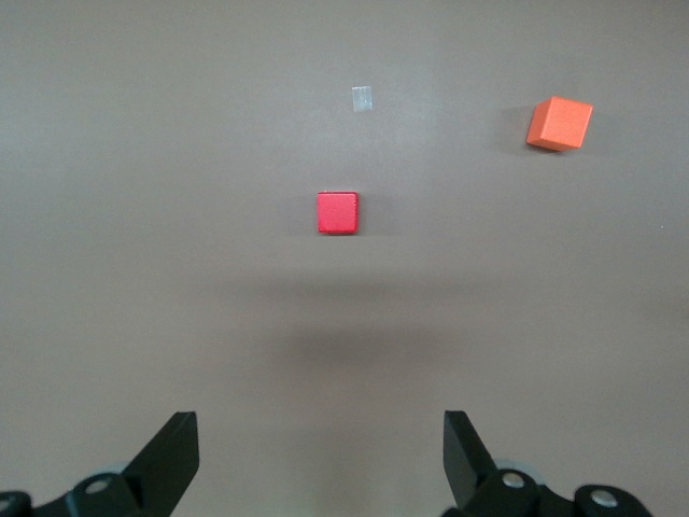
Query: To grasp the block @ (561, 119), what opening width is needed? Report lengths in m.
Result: 0.062 m
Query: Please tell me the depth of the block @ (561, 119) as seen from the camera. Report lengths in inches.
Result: 19.3 in
